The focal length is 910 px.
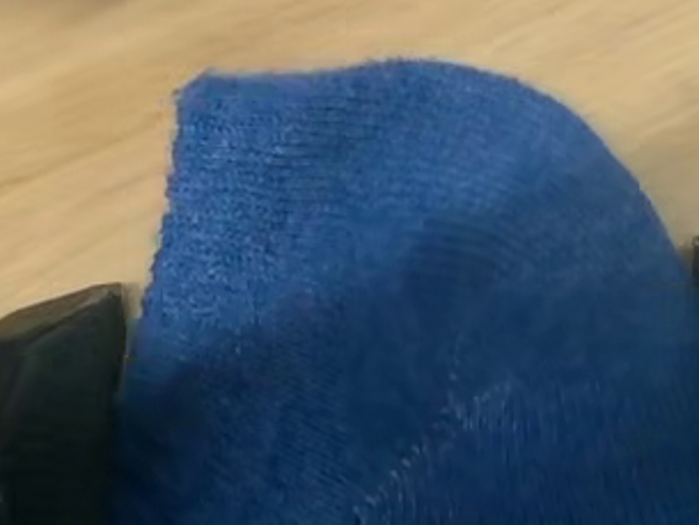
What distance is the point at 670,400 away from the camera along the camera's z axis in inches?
3.57

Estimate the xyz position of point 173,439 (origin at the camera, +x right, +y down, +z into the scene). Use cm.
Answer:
(-1.8, 1.8, 9.1)

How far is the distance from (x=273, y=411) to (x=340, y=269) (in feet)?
0.057

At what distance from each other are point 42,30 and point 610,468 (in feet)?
0.338

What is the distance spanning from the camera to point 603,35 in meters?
0.133

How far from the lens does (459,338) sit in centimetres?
9.7

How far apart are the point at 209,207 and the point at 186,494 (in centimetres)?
3.5

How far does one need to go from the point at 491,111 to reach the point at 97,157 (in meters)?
0.055

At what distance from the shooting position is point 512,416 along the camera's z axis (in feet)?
0.304

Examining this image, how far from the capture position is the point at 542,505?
0.088 metres

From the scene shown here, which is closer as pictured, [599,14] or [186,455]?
[186,455]

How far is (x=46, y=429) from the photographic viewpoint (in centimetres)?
7.5

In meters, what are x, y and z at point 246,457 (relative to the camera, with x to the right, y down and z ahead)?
(-0.010, 0.020, 0.092)

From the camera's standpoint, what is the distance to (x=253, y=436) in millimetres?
93

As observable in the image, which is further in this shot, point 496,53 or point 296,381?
point 496,53

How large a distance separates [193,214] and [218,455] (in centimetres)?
3.0

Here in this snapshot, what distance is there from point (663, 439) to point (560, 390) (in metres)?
0.011

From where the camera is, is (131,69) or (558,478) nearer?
(558,478)

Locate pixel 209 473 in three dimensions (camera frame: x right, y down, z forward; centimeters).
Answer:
(-1.4, 2.1, 9.0)

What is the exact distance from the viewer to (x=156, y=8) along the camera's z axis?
137 millimetres

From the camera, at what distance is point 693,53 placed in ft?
0.432
